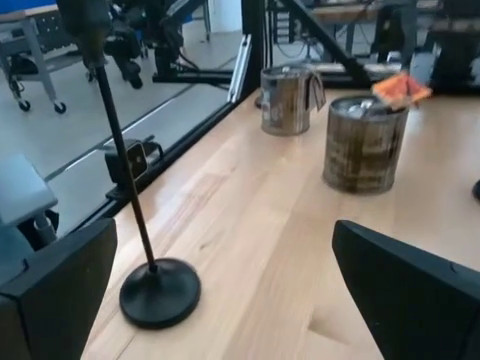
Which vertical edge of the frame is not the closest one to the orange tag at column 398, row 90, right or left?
left
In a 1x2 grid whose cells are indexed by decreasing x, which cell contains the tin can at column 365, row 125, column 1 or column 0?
column 0
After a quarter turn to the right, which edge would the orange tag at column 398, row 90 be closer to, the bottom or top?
bottom
